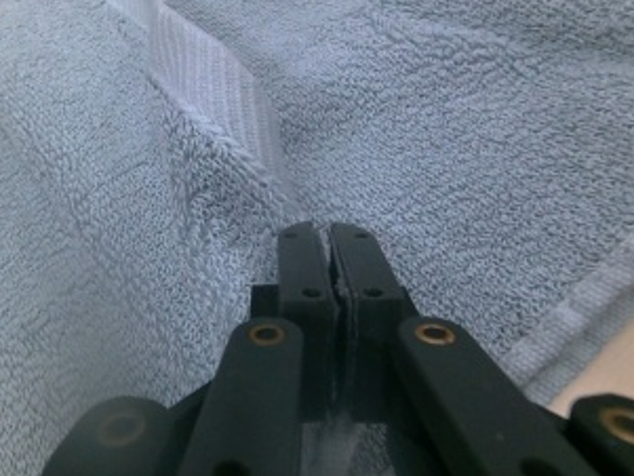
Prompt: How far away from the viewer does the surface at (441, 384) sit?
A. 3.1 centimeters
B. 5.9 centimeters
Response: B

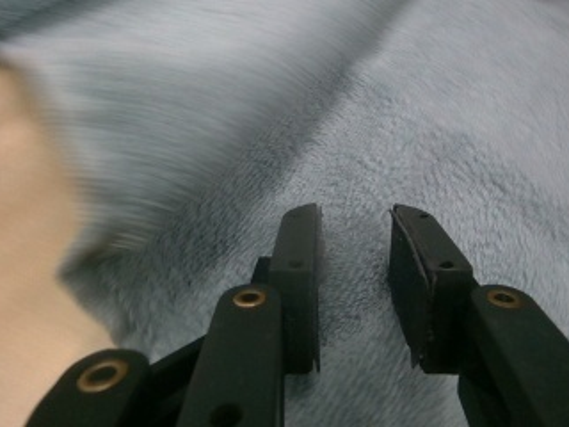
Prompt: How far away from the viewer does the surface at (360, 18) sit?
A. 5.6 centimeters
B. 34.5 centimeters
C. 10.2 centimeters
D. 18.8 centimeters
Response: D

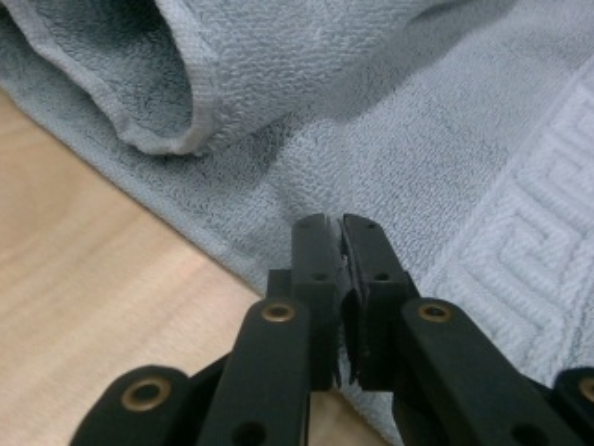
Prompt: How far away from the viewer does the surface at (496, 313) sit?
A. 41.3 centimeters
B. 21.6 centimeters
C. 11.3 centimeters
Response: C

